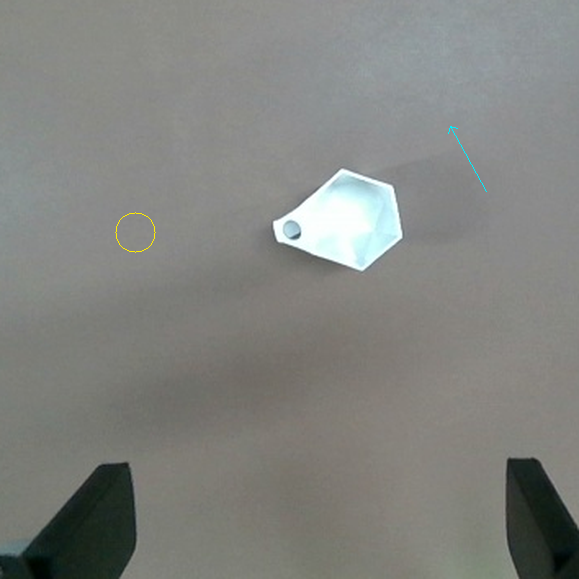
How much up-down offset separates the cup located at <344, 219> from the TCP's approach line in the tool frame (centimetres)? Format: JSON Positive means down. {"down_cm": -3.1}
